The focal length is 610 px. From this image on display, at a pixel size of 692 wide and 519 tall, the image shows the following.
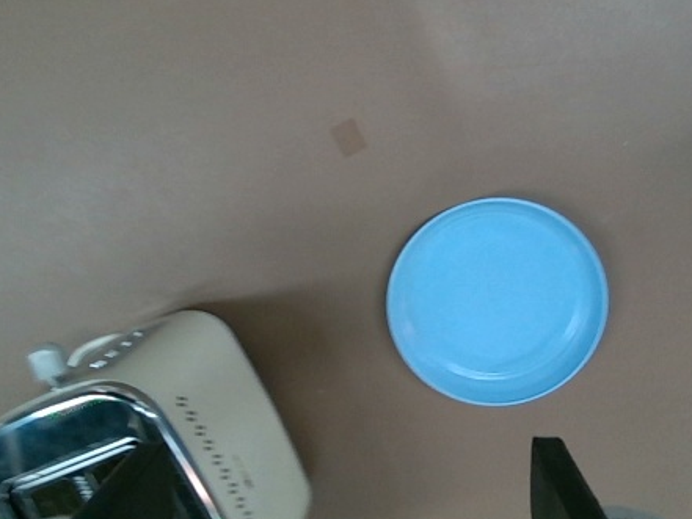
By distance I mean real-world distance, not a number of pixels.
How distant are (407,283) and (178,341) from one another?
20.6 centimetres

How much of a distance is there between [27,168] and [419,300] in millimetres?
393

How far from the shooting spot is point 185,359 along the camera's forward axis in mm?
505

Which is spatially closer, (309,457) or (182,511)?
(182,511)

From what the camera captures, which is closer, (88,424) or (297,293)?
(88,424)

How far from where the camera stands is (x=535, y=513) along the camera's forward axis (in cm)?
14.6

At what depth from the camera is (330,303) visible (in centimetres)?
59.2

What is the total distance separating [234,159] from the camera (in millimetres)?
569

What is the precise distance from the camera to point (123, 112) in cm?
57.1

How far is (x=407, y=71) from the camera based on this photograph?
53.0cm

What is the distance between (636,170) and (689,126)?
60 millimetres

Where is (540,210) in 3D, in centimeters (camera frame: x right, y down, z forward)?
(17.3, -4.3, 52.7)

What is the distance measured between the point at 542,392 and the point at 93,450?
38.1 cm

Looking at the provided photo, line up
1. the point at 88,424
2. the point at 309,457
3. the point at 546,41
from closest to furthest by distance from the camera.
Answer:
the point at 88,424 < the point at 546,41 < the point at 309,457

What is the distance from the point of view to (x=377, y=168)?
1.821 feet

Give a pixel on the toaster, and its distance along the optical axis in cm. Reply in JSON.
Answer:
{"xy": [225, 422], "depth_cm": 51.0}

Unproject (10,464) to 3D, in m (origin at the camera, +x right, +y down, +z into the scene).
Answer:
(-0.238, 0.145, 0.459)

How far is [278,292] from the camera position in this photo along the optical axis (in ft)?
1.955
